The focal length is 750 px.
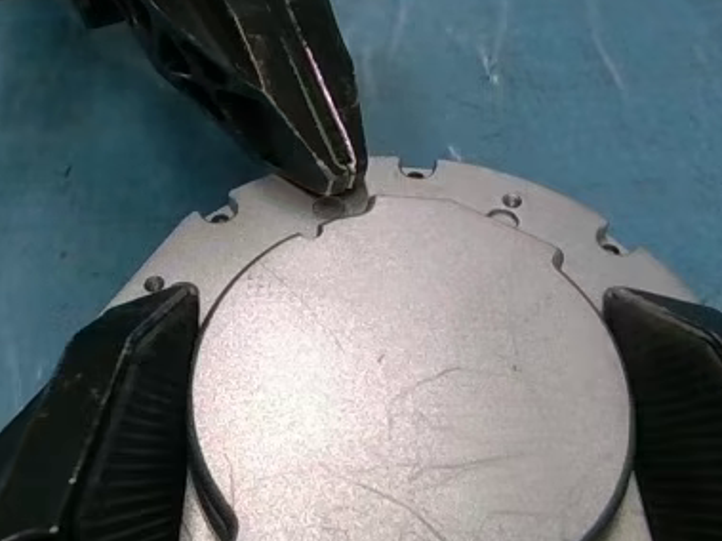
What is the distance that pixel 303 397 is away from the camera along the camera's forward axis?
8.8 cm

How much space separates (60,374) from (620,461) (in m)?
0.06

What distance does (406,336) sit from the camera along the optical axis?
0.09 meters

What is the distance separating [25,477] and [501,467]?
0.05 metres

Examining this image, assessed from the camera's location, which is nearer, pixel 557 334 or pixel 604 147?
pixel 557 334

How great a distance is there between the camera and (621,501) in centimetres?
8.4

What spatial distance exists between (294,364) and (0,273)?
92mm

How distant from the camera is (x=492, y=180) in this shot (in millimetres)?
119

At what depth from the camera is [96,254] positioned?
0.513 ft

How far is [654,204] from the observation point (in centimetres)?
17.9

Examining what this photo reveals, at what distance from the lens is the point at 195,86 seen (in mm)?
128

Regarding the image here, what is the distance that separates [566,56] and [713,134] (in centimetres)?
4.3

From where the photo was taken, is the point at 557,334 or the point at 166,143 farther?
the point at 166,143

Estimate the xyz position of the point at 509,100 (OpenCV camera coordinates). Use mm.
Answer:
(38, -44, 195)

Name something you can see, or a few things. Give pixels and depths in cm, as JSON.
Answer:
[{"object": "housing flange", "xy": [515, 195], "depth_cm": 11.7}]

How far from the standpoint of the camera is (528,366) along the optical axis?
92 mm

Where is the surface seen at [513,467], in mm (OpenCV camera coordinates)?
(16, 21, 84)

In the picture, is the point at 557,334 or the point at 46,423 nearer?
the point at 46,423
